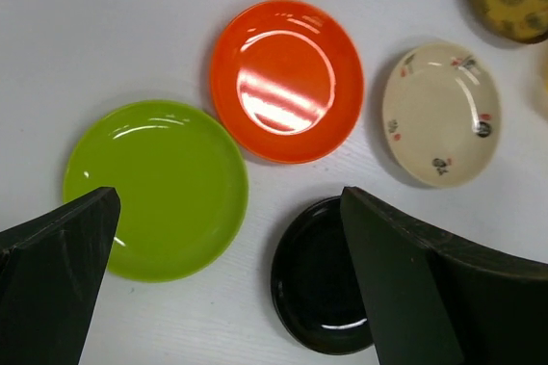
The off-center distance of the orange plate at pixel (288, 81) from the gripper centerline is 5 centimetres to the right.
The remaining forward travel before the fingers are even with the orange plate at pixel (288, 81) is 20 centimetres.
